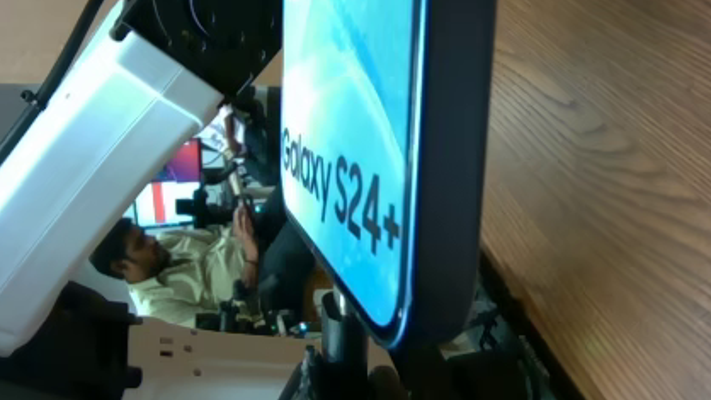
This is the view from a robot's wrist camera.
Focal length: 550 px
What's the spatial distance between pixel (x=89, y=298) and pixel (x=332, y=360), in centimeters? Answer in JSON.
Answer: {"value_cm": 31.6}
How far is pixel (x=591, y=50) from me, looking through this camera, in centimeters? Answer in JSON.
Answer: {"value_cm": 42.1}
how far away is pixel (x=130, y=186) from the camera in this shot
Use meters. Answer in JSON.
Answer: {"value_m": 0.267}
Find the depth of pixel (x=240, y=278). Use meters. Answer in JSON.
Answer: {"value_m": 2.107}
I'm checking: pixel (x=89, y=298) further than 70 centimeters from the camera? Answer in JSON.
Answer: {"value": false}
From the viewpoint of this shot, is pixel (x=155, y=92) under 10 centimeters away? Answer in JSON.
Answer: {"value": false}
